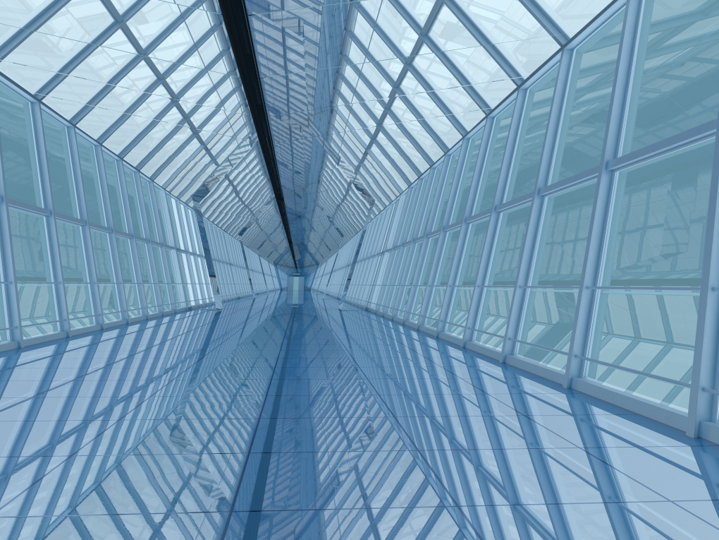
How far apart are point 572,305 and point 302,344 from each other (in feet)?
74.3

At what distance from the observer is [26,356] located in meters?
8.76

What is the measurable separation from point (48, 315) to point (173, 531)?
2805cm

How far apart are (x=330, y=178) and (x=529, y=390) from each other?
11847 millimetres

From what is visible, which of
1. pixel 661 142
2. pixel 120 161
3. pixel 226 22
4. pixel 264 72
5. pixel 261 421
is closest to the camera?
pixel 261 421

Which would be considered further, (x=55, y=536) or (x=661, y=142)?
(x=661, y=142)

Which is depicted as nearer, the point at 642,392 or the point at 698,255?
the point at 642,392

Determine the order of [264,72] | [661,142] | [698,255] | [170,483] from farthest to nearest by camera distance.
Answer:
[698,255]
[264,72]
[661,142]
[170,483]

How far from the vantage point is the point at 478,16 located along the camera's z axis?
6.78m

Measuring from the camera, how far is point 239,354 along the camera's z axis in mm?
9238

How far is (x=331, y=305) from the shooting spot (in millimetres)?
30697

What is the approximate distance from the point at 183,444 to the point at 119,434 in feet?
1.78

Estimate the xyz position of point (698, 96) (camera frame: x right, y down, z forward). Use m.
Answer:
(24.00, -11.80, 40.57)

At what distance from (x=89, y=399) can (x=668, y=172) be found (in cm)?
3980

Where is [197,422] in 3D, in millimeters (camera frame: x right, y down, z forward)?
(-1166, 1032, 4805)

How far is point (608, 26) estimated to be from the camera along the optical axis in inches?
1557

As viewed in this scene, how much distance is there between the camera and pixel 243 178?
16.7 metres

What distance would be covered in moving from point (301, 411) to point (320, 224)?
2668 centimetres

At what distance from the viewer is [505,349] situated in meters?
8.49

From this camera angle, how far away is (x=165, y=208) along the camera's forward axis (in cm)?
2373

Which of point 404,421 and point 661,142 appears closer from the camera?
point 404,421

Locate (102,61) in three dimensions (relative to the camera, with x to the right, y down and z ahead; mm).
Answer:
(-3714, -2886, 8129)

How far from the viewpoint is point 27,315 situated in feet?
92.3
